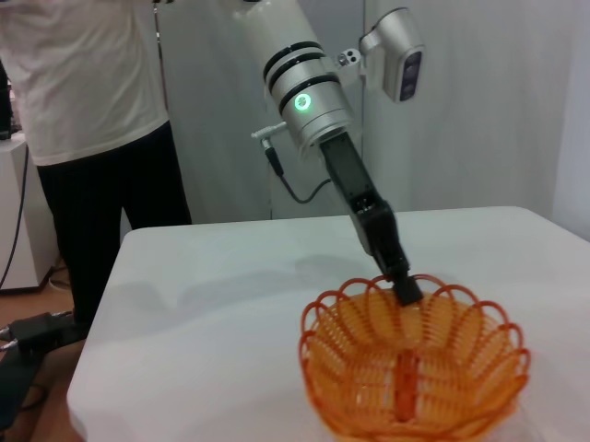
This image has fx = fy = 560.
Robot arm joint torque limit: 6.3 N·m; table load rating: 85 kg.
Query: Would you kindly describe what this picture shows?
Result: A white robot arm with a dark gripper reaches down to an orange basket on a white table, while a person in a white top and black trousers stands to the left.
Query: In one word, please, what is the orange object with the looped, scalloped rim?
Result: Basket
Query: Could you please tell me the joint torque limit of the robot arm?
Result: The robot arm's joint torque limit is 6.3 N·m.
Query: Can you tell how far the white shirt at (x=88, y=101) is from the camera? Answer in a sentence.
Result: The distance between the camera and the white shirt at (x=88, y=101) comes out to 1.198 m.
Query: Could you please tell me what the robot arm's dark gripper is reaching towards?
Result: An orange basket
